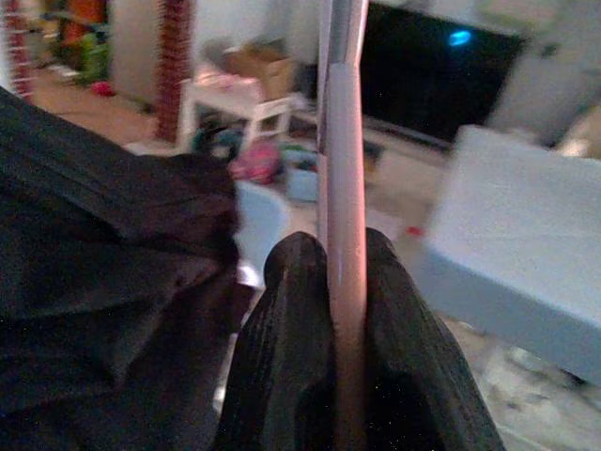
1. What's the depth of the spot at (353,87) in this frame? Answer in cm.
roughly 9 cm
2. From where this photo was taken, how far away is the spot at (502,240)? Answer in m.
roughly 0.29 m
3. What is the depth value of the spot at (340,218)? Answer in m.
roughly 0.07 m
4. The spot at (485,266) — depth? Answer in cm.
roughly 25 cm
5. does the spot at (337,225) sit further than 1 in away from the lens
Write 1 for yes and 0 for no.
1
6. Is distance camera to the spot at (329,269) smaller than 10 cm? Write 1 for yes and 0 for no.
1
